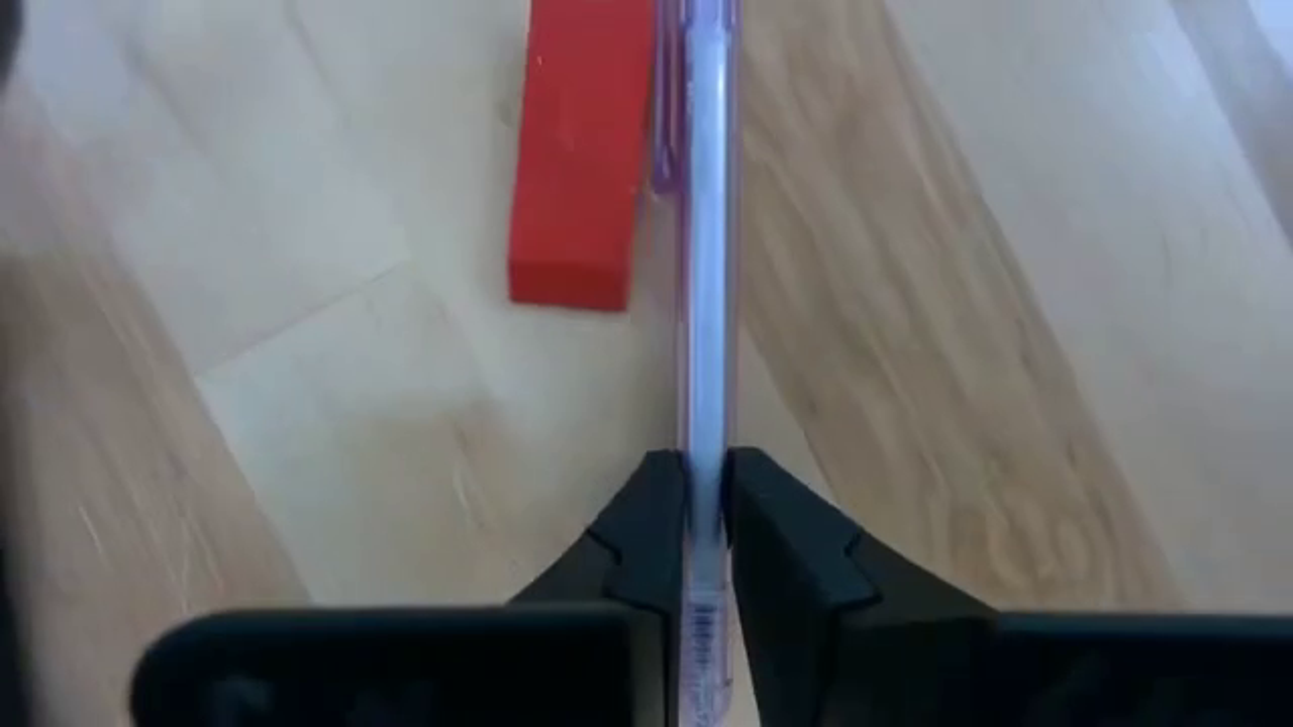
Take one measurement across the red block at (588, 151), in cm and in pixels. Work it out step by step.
Physical size ≈ 1.9 cm
Opposite edges: (520, 145), (641, 156)
Size in the image = √((641 - 520)² + (156 - 145)²) = 121 px
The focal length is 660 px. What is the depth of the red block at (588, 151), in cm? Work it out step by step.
Distance from the camera = focal length × physical size / size in the image = 660 × 1.9 / 121 = 10.4 cm
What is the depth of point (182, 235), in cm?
10.5
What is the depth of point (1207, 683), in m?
0.035
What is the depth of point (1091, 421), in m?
0.107
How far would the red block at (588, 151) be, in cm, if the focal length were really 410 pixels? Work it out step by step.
Distance from the camera = focal length × physical size / size in the image = 410 × 1.9 / 121 = 6.4 cm
